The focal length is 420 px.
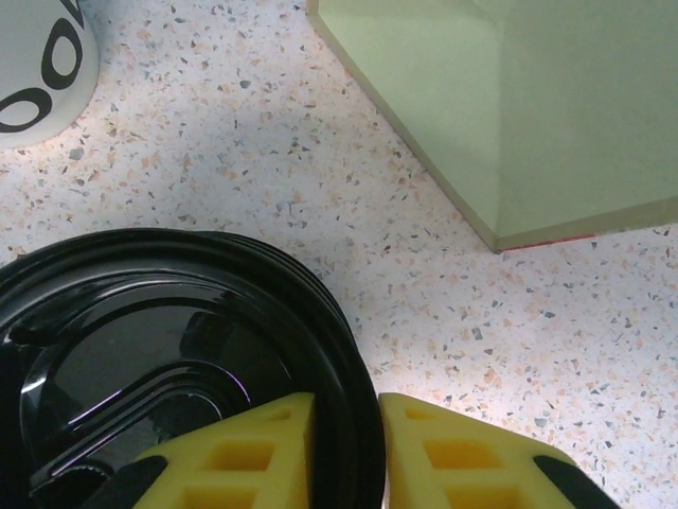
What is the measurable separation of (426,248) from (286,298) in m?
0.08

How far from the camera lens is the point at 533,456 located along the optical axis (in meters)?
0.06

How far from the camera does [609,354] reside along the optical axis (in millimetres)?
152

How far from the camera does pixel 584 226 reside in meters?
0.10

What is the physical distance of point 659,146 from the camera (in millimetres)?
69

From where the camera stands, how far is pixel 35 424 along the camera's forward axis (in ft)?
0.30

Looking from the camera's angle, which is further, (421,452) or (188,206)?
(188,206)

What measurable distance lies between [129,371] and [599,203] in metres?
0.11

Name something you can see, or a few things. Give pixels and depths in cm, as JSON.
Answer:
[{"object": "top lid", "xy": [159, 360], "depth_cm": 9.7}]

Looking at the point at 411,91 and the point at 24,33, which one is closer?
the point at 24,33

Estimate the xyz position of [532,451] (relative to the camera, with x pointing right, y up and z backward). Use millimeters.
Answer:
(30, -30, -64)

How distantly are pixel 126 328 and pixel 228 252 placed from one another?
35 millimetres

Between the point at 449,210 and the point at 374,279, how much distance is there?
37 mm

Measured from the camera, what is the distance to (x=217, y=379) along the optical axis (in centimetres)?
9.7

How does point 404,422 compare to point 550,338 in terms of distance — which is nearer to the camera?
point 404,422

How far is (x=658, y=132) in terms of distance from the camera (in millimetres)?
68

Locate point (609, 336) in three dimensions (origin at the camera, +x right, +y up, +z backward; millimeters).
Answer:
(100, -29, -152)

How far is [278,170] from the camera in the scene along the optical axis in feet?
0.48
